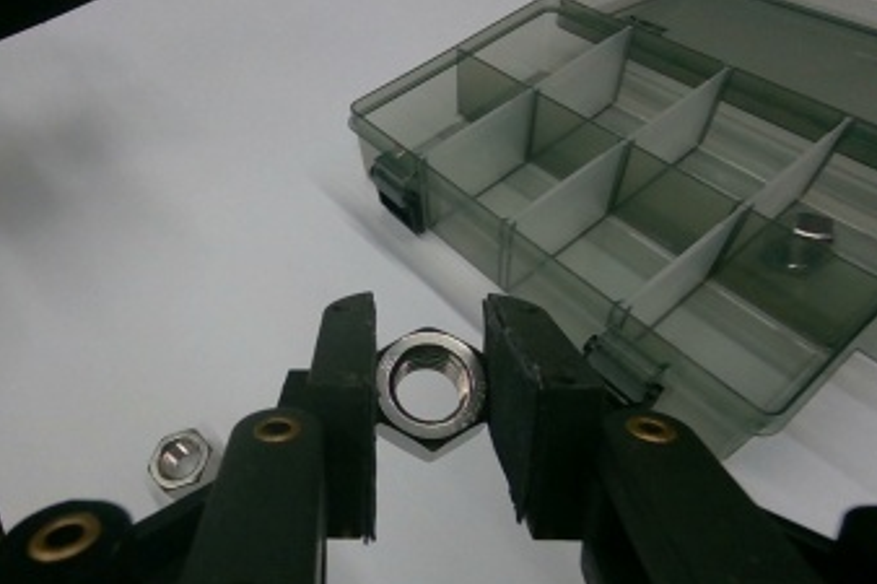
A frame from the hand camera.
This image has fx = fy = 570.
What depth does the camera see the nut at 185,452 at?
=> 7.9in
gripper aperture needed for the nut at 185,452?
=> 0.7in
